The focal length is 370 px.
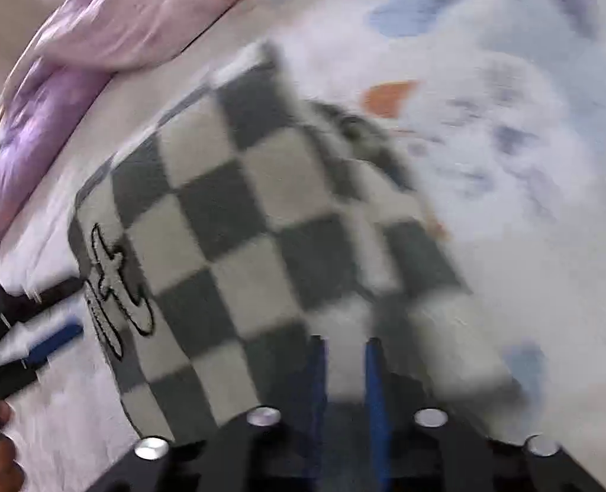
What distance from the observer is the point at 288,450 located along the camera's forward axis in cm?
7.4

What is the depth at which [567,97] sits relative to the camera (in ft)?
0.73

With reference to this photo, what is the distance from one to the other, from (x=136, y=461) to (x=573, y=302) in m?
0.24

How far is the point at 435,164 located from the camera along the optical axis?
26.9cm

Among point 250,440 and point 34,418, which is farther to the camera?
point 34,418

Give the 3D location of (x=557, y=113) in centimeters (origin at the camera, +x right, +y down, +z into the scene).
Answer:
(19.7, -10.9, 22.6)

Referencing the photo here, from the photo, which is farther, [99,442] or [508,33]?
[99,442]

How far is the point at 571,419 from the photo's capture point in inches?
6.48

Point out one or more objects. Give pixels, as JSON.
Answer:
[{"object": "sweater", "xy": [270, 239]}]

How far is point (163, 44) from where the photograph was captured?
0.57 m

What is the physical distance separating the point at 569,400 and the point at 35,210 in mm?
1072

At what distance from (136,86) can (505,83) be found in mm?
651

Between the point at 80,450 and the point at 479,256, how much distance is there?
552 millimetres

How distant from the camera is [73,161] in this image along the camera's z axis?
0.69m

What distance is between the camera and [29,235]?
2.416ft

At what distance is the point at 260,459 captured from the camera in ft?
0.23

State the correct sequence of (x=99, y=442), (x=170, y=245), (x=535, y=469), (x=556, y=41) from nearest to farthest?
(x=535, y=469) → (x=170, y=245) → (x=556, y=41) → (x=99, y=442)

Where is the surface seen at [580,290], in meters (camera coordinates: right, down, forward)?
(0.179, 0.026, 0.188)
